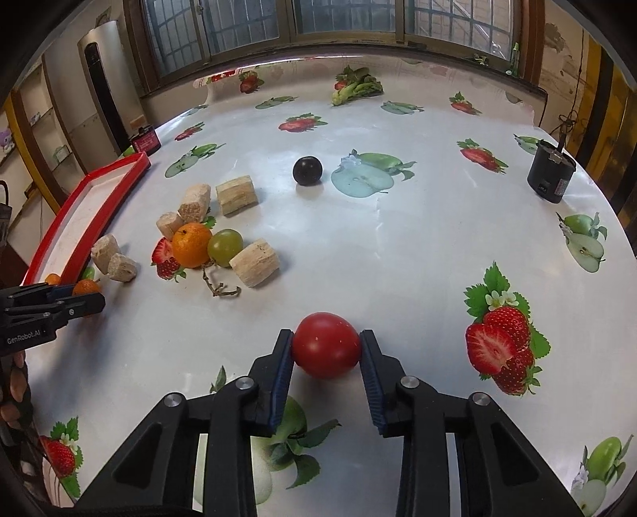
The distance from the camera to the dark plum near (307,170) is 206 mm.
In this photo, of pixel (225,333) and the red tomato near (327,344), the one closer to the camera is the red tomato near (327,344).
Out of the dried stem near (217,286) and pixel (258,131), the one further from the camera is pixel (258,131).
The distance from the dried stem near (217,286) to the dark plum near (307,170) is 127 mm.
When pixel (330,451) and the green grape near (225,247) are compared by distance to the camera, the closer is pixel (330,451).
